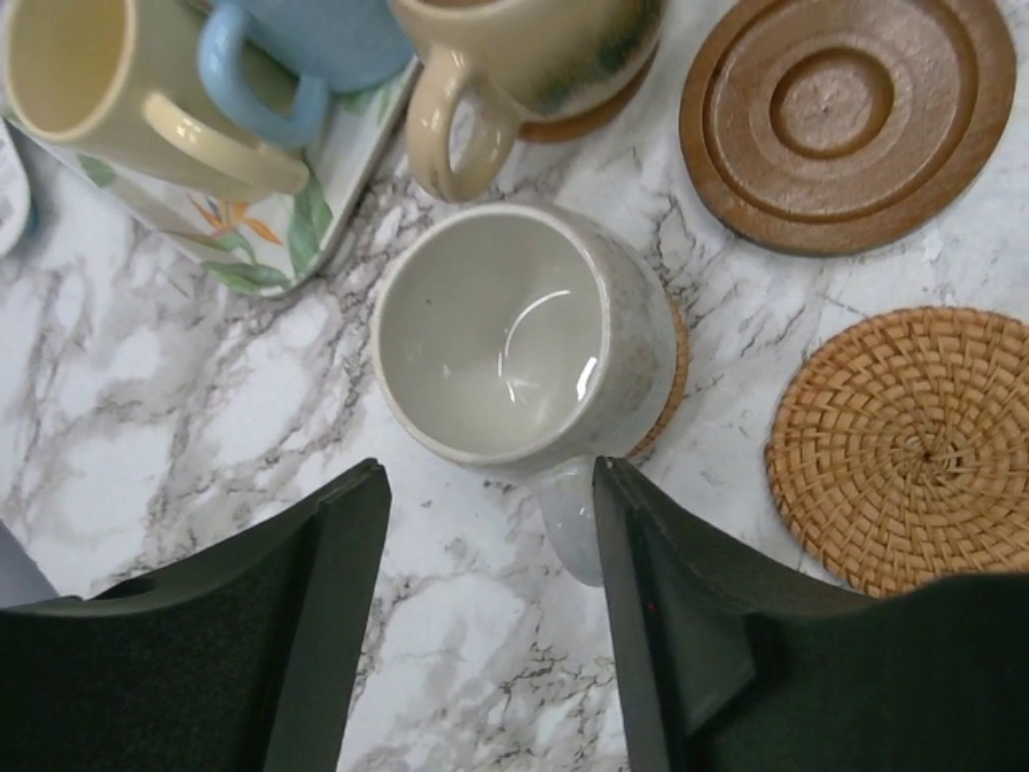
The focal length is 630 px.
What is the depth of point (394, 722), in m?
0.304
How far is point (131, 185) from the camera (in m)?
0.368
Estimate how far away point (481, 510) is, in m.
0.288
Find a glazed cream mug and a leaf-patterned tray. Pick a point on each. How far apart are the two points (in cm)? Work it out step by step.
Glazed cream mug: at (531, 338), depth ≈ 26.8 cm
Leaf-patterned tray: at (266, 245), depth ≈ 33.3 cm
Difference across the image ≈ 15.0 cm
Depth difference = 33.3 - 26.8 = 6.5 cm
Straight-line distance = √(difference across the image² + depth difference²) = √(15.0² + 6.5²) = 16.3 cm
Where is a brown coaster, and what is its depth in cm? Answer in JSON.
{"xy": [838, 121], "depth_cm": 23.0}
